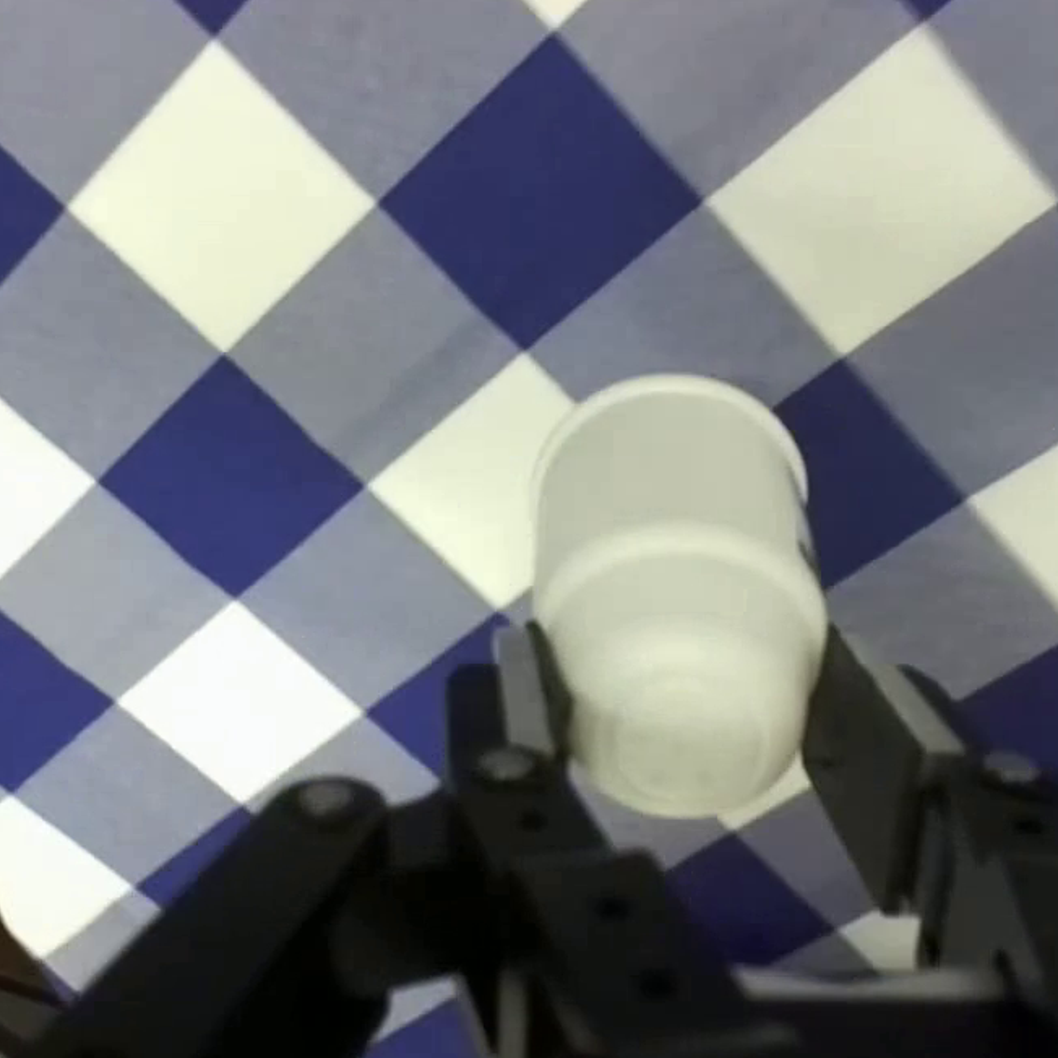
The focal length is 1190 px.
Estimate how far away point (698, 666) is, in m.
0.144
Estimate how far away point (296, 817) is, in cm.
11.6
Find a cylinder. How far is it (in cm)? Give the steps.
Pixel: (674, 474)
Edge pixels: (536, 619), (816, 573)
Size in the image = √((816 - 536)² + (619 - 573)²) = 284 px
Physical size ≈ 3.7 cm
Distance from the camera = focal length · physical size / size in the image = 1190 · 3.7 / 284 = 15.5 cm
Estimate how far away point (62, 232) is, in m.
0.238
